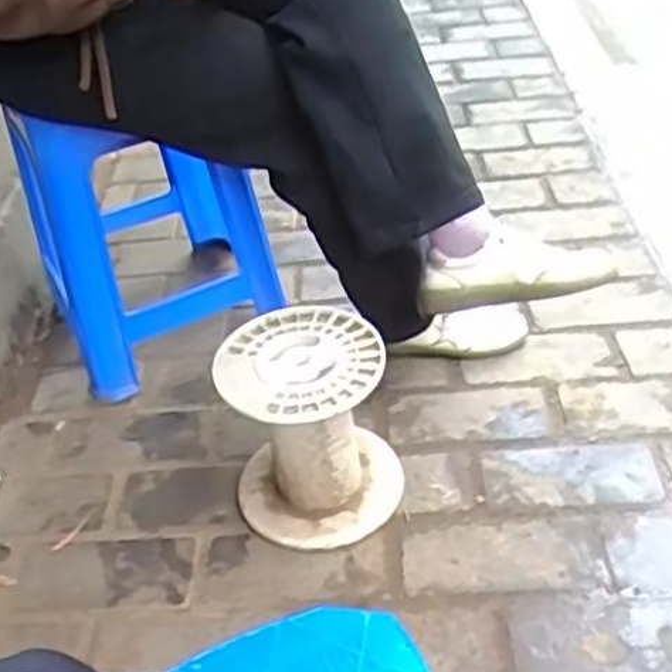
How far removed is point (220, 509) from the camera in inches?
46.30

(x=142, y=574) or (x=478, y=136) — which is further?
(x=478, y=136)

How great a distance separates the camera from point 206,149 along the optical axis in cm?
120.4

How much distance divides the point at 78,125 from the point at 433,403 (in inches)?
24.71

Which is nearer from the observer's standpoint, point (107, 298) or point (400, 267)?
point (400, 267)

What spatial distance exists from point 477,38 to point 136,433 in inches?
66.14

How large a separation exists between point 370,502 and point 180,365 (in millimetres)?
465

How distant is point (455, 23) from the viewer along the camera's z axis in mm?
2616

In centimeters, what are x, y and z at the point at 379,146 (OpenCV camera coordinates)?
(5.3, -23.2, 110.4)

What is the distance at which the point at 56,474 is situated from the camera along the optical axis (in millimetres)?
1295

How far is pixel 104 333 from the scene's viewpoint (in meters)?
1.402

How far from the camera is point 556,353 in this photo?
137.3 cm

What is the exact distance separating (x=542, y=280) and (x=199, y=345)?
62.6cm

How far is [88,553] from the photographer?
114.8cm

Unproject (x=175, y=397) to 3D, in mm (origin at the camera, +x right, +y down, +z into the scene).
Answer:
(-260, 100, 1391)

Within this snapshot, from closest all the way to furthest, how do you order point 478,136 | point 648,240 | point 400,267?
point 400,267 < point 648,240 < point 478,136

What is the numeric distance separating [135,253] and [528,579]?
3.754 feet

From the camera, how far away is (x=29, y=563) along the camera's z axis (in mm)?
1150

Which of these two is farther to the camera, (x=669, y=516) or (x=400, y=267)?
(x=400, y=267)

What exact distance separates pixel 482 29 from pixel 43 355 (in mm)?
1640

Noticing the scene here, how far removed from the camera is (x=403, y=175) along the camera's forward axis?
1027mm

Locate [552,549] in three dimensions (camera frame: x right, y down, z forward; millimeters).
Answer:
(267, 263, 1061)

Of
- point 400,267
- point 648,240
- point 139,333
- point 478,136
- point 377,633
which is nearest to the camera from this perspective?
point 377,633
